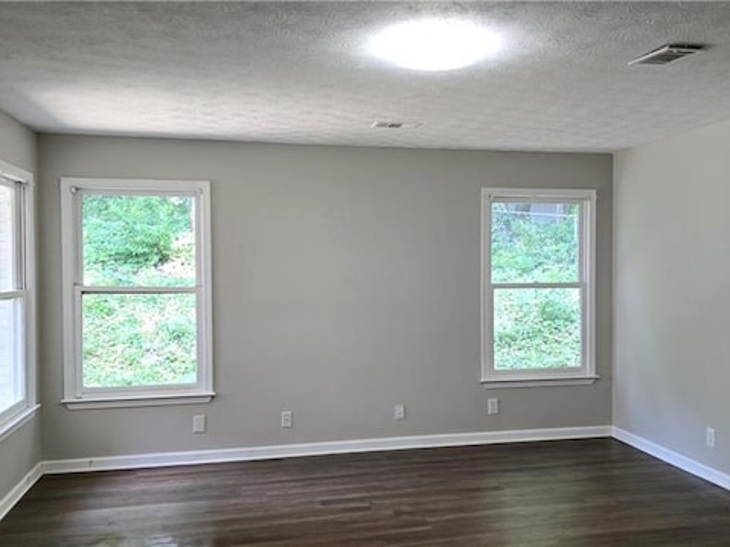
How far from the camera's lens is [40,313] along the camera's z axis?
4.76 m

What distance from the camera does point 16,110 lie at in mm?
3970

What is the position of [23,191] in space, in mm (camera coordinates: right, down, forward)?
(-2124, -513, 4446)

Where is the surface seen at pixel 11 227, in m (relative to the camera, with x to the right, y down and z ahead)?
(-2.15, -0.28, 4.34)

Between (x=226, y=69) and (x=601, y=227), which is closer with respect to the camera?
(x=226, y=69)

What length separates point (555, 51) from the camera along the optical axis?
2804 mm

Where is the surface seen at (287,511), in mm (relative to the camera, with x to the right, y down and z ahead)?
(-439, 1348, 3996)

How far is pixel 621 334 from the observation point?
548 cm

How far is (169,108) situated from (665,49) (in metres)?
2.56

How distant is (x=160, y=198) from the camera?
4942 millimetres

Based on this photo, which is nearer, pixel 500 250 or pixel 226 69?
pixel 226 69

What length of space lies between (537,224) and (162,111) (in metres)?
2.96

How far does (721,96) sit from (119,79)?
119 inches

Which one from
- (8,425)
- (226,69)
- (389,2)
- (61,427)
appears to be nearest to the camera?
(389,2)

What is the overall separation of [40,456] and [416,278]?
2875mm

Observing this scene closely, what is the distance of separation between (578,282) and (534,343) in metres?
0.60

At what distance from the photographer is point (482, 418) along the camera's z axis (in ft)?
17.8

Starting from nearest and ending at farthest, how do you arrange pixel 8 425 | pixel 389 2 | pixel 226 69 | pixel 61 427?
pixel 389 2, pixel 226 69, pixel 8 425, pixel 61 427

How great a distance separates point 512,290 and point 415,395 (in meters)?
1.12

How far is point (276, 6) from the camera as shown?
2351 mm

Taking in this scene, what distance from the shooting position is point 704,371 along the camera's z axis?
14.7ft

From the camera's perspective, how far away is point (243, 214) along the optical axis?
5021 millimetres
